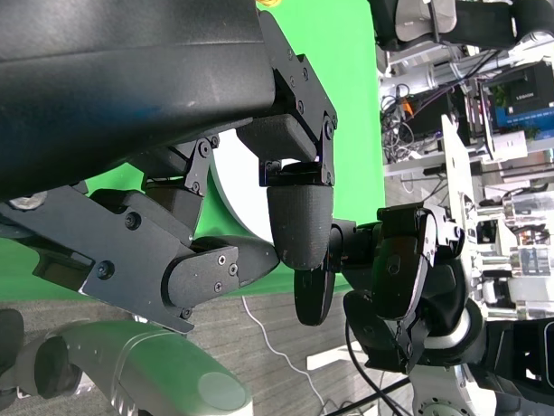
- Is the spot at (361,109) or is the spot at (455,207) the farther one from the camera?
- The spot at (455,207) is the more distant one.
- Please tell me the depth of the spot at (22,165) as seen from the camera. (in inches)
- Roughly 2.0 inches.
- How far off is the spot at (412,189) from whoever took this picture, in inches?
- Close to 131.3 inches.
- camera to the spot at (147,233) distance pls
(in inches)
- I'd say 3.5 inches.
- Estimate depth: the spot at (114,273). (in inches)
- Roughly 3.2 inches.
